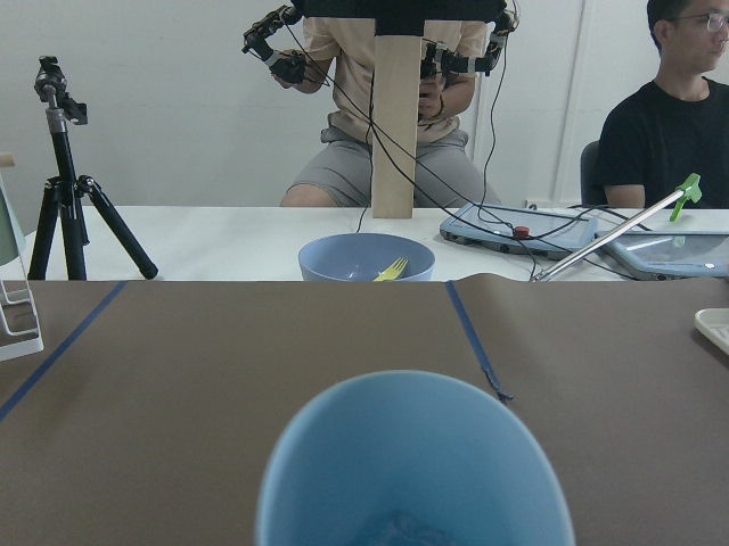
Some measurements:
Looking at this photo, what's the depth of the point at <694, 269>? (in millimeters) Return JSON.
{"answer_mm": 901}

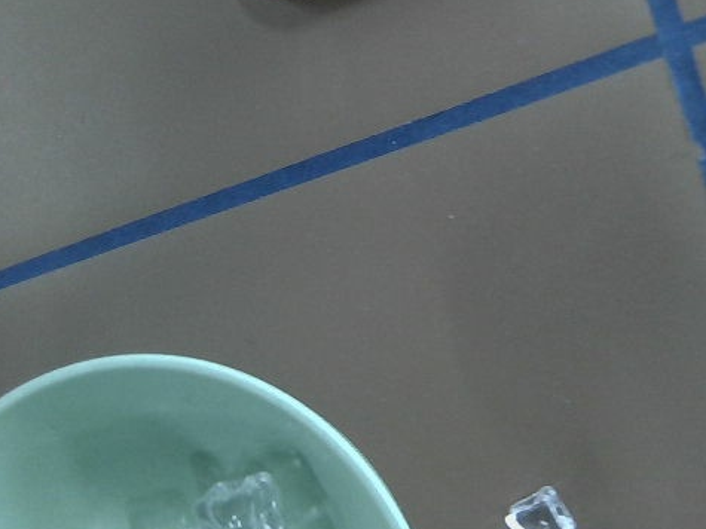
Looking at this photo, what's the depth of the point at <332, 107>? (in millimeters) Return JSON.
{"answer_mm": 309}

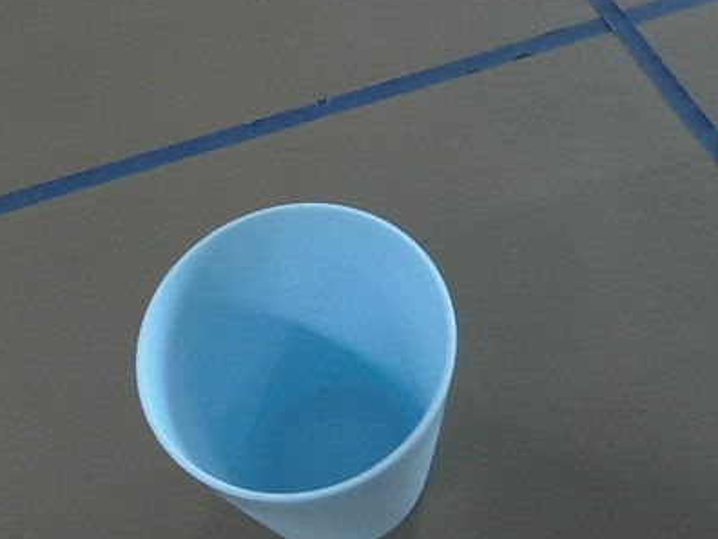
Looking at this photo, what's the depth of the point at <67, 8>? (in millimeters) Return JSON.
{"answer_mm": 408}

